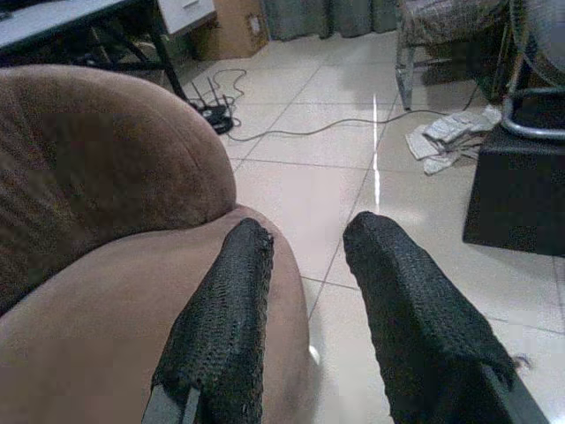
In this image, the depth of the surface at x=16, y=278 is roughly 65 centimetres.
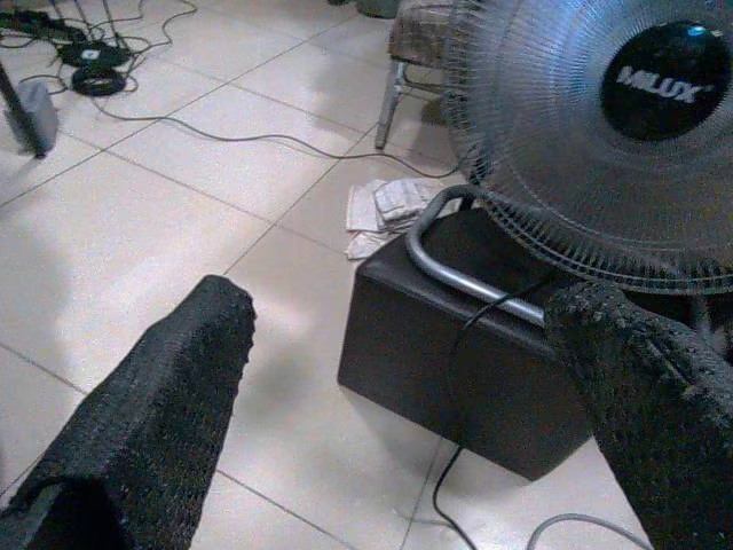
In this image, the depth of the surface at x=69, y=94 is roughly 141 centimetres.
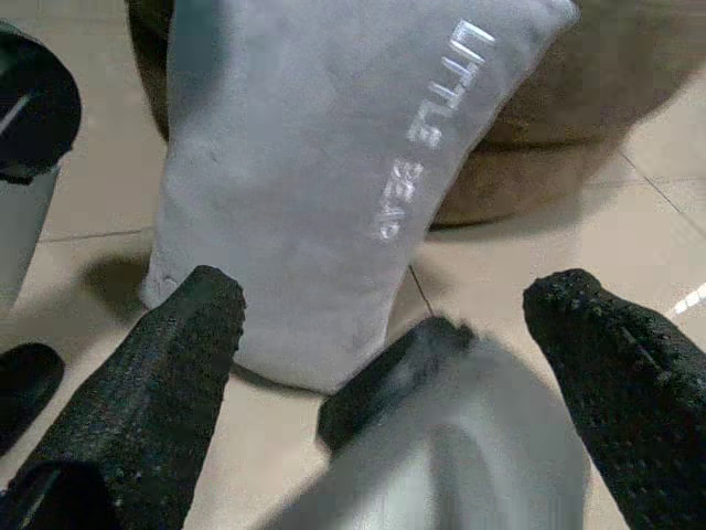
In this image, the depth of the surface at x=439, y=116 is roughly 28 centimetres.
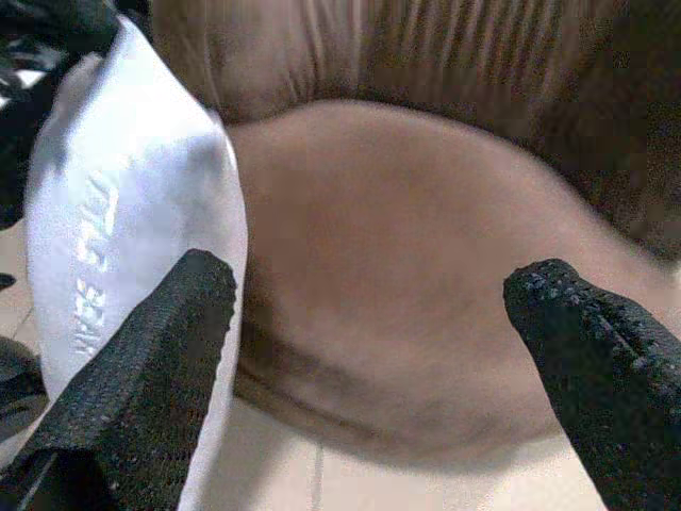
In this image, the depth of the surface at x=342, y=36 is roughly 70 centimetres.
